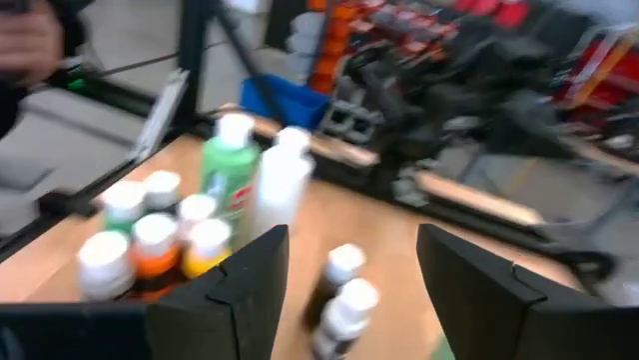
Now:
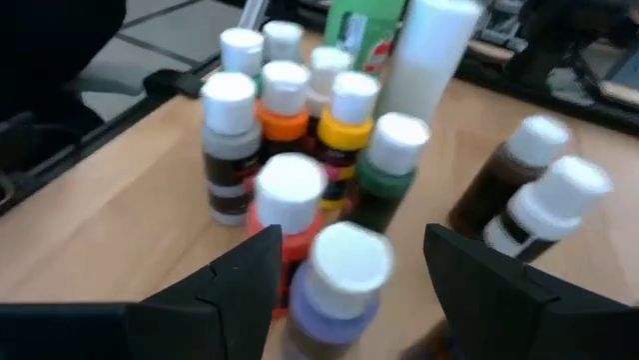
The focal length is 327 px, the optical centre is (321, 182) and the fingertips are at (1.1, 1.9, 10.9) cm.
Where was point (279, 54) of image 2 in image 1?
[157, 202]
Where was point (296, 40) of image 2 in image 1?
[173, 189]
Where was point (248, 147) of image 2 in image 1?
[121, 288]
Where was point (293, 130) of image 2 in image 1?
[162, 266]
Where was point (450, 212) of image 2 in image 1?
[301, 313]
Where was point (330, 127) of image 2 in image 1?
[193, 263]
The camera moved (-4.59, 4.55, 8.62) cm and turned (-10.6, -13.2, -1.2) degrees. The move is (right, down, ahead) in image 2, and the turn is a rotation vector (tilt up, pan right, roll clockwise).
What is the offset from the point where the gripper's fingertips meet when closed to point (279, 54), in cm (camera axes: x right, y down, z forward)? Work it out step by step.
Match in image 1: (157, 202)
Lens distortion: small
With the camera's turn undone = (157, 202) rotated by (10.6, 13.2, 1.2) degrees = (243, 139)
Parallax in y = 139 - 54 = 85 px
Pixels from centre = 139 - 182 = -43 px
Depth = (focal length * move down - pixels from centre * move ahead) / parallax = (327 * 4.55 - (-43) * 8.62) / 85 = (1487.85 - (-370.66)) / 85 = 1858.51 / 85 = 21.9 cm
Right of the camera = (x - centre x) * depth / focal length = (279 - 321) * 21.9 / 327 = -2.8 cm
Down from the camera = (y - centre y) * depth / focal length = (54 - 182) * 21.9 / 327 = -8.6 cm
From the fingertips = (right, down, depth) - fingertips = (-2.8, -8.6, 21.9) - (1.1, 1.9, 10.9) = (-3.9, -10.5, 11.0) cm
Would the fingertips close on that exact spot? no
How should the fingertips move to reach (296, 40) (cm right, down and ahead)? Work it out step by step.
Match in image 1: (173, 189)
Lens distortion: small
With the camera's turn undone = (173, 189) rotated by (10.6, 13.2, 1.2) degrees = (256, 127)
Parallax in y = 127 - 40 = 87 px
Pixels from centre = 127 - 182 = -55 px
Depth = (focal length * move down - pixels from centre * move ahead) / parallax = (327 * 4.55 - (-55) * 8.62) / 87 = (1487.85 - (-474.1)) / 87 = 1961.95 / 87 = 22.6 cm
Right of the camera ~ -1.8 cm
Down from the camera ~ -9.9 cm
From the fingertips = (right, down, depth) - fingertips = (-1.8, -9.9, 22.6) - (1.1, 1.9, 10.9) = (-2.9, -11.8, 11.7) cm
Would the fingertips close on that exact spot? no
